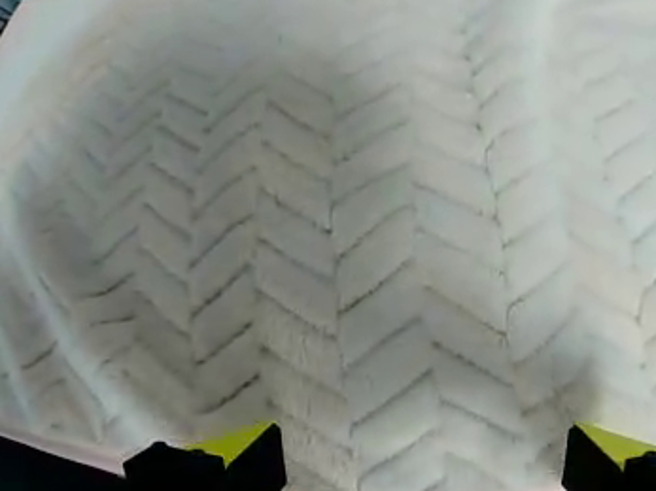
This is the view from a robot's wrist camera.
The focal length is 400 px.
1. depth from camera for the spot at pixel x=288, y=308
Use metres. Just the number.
0.126
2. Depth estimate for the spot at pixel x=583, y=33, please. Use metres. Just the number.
0.138
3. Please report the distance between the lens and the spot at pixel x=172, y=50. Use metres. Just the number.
0.184
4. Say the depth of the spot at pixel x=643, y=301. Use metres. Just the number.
0.101
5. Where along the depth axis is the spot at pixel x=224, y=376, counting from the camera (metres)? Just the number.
0.123
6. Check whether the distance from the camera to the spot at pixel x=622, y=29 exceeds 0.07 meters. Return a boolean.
true
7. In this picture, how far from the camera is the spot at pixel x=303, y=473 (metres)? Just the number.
0.108
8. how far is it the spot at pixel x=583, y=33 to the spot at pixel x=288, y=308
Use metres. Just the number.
0.174
